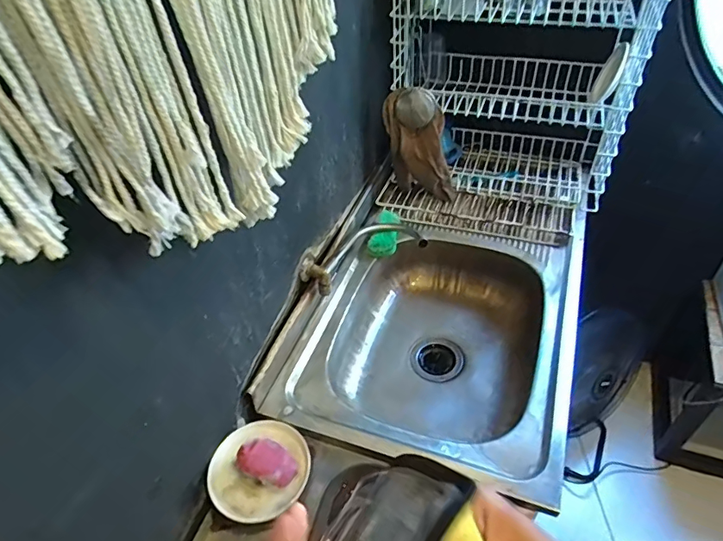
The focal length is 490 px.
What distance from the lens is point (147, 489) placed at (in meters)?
0.602

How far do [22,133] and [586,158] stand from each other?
4.020 ft

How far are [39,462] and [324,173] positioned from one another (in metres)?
0.645

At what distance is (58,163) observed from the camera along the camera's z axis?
1.118 ft

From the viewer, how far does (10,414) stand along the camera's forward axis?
40.9 centimetres

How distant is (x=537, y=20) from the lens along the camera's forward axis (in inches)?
35.64

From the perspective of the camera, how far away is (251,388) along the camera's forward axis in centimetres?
78.7

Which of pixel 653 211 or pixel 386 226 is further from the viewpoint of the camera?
pixel 653 211

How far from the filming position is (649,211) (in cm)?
119.2

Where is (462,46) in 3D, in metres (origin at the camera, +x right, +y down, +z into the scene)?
(0.234, -0.518, 1.125)

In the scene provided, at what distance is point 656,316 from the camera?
5.015 ft

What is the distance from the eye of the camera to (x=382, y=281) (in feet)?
3.743

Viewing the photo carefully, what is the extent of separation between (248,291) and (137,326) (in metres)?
0.225

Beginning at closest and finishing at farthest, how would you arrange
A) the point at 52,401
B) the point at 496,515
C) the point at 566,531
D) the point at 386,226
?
the point at 496,515 → the point at 52,401 → the point at 386,226 → the point at 566,531

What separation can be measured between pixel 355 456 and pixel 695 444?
1361mm

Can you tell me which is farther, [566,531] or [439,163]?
[566,531]

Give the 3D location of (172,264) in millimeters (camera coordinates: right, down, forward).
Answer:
(-222, -8, 571)

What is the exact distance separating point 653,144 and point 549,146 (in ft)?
0.824

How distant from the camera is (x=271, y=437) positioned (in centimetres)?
75.9

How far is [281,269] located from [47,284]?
0.434 metres

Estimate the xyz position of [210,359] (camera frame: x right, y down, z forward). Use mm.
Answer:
(-211, 125, 682)

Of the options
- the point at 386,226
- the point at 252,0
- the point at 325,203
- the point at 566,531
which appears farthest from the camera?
the point at 566,531

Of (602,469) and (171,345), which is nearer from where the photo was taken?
(171,345)
